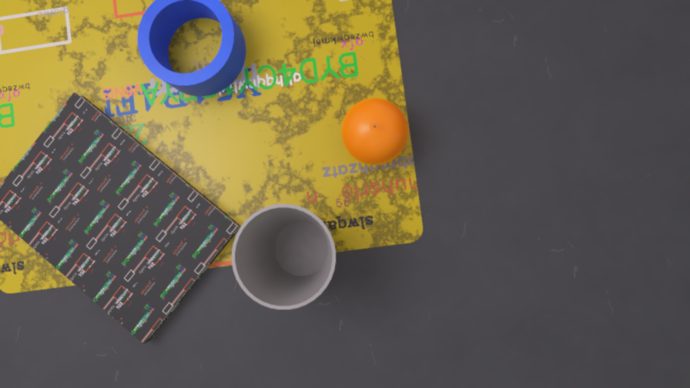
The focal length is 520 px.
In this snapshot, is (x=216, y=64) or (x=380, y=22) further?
(x=380, y=22)

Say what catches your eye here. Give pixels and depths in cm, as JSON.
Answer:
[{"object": "cup", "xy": [283, 256], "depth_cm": 55.2}]

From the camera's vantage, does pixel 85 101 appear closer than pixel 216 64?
No

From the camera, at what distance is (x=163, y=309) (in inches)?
21.50

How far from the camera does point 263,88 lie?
1.855 ft

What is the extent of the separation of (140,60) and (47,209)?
0.191 metres

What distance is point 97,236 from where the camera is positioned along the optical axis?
1.818ft

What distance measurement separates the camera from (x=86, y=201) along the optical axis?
556mm

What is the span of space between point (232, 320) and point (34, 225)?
0.239 m

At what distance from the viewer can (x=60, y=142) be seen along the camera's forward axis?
561mm

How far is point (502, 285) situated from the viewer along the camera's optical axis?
1.775ft

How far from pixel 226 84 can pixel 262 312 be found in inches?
9.88

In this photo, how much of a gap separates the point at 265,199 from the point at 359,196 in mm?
102

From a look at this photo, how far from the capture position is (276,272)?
0.529 metres

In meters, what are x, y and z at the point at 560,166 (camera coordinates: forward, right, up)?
(0.542, 0.227, 0.029)

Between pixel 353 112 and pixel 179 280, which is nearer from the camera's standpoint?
pixel 353 112

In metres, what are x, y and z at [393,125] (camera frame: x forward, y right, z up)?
(0.496, 0.047, 0.066)

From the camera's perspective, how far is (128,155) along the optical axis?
556 mm
